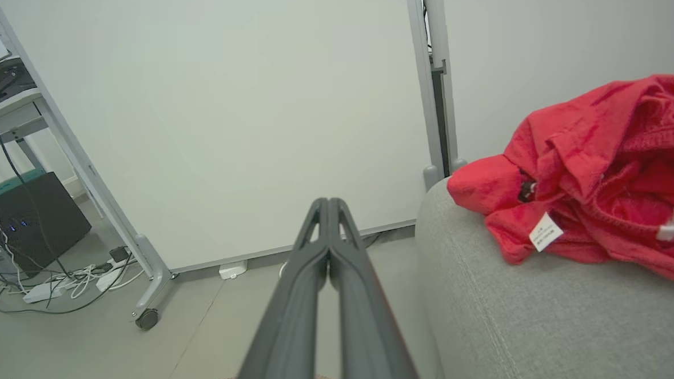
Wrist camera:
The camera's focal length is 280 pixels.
Relative to the camera, the surface at (x=48, y=262) sits at a depth of 60.9 inches.
The distance from the camera to the surface at (x=476, y=92) comes out to 27.0 inches.
As far as I can tell, the surface at (x=253, y=28) is 25.3 inches from the camera.
The surface at (x=36, y=42) appears at a camera distance of 26.0 inches.
